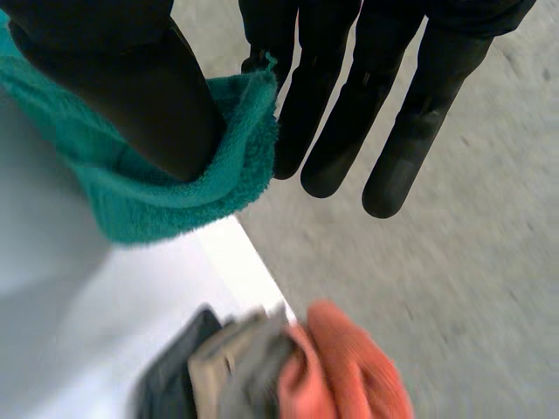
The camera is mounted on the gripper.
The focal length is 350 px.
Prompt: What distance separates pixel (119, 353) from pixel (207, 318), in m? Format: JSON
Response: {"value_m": 0.128}

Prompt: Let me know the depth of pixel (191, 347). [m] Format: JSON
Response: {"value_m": 0.384}

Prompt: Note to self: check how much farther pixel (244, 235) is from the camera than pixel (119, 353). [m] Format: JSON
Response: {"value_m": 0.390}

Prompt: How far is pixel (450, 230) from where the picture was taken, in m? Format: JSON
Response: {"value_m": 0.624}

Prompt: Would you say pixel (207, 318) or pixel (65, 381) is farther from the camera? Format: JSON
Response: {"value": "pixel (207, 318)"}

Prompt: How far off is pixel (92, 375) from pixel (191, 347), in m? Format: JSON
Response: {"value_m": 0.110}

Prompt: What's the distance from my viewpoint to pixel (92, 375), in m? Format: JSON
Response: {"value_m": 0.296}

